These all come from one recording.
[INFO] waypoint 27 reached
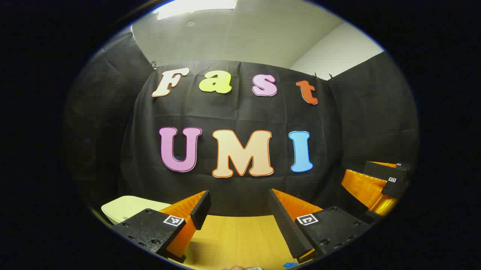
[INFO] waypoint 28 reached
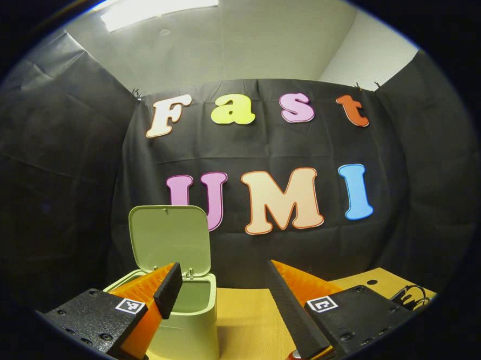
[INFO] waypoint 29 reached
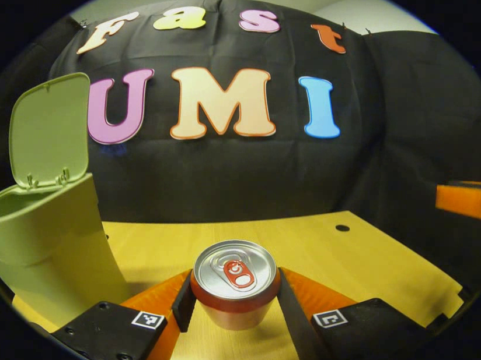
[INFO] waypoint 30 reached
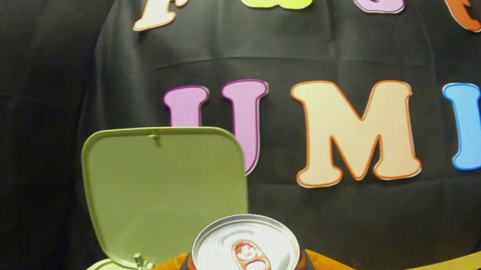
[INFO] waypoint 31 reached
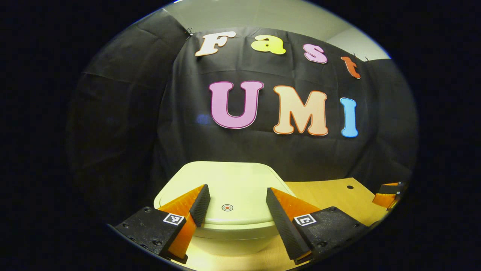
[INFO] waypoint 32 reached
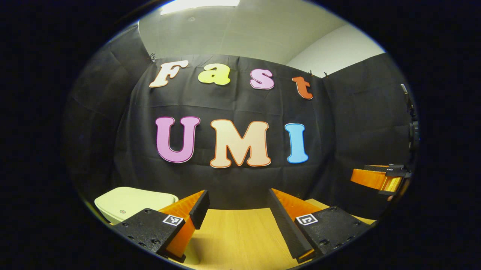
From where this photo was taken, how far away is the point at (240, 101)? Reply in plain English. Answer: Depth: 73.2 cm.
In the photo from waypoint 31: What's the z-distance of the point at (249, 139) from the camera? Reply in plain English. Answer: About 66.5 cm from the camera.
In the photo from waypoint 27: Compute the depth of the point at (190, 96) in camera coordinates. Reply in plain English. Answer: The point at (190, 96) sits about 70.3 cm away.
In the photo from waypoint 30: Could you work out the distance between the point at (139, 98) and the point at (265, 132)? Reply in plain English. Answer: approx 42.0 cm
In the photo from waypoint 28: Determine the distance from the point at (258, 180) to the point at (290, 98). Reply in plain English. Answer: Just about 55.7 cm.
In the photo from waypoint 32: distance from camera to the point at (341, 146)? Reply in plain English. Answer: About 64.2 cm.
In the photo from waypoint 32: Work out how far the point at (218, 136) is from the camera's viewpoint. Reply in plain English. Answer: Maybe 66.0 cm.
